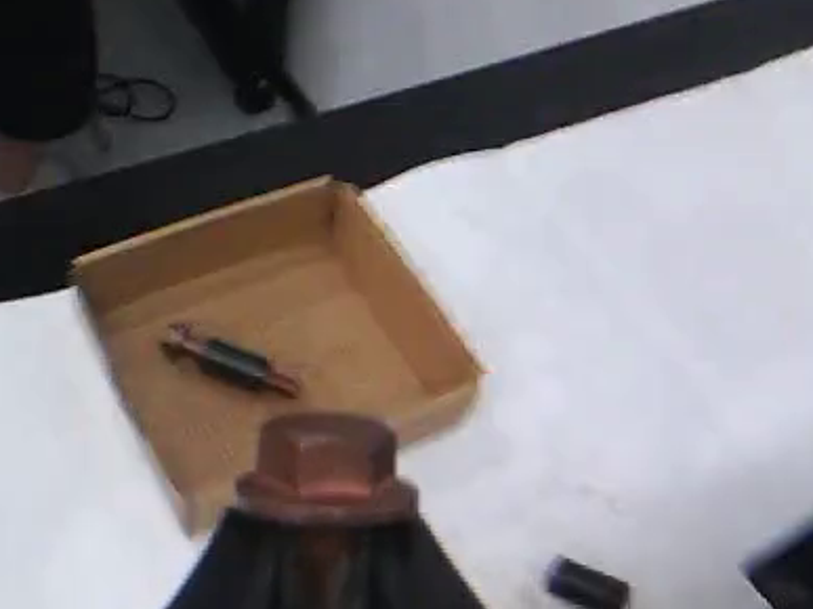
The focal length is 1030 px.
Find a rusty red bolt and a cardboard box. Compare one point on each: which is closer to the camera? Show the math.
Rusty red bolt: at (316, 458), depth ≈ 10.6 cm
Cardboard box: at (438, 347), depth ≈ 53.8 cm
Compare the depths: 10.6 < 53.8
Closer: rusty red bolt
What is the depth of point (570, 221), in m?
0.63
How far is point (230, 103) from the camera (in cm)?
174.7
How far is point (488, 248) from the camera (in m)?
0.61
